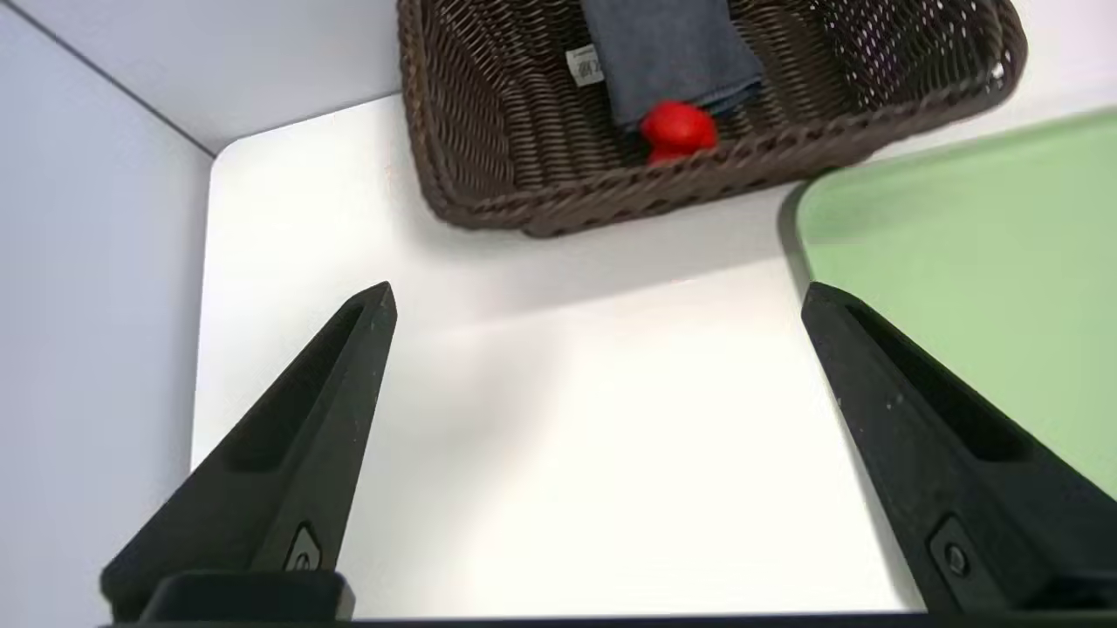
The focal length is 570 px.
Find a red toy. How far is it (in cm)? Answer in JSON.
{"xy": [677, 130], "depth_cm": 32.6}
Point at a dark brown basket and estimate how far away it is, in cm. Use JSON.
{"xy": [611, 188], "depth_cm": 27.8}
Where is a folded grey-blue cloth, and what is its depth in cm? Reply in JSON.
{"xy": [667, 52], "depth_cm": 33.7}
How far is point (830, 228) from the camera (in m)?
0.346
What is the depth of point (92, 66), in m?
0.386
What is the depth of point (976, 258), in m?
0.323
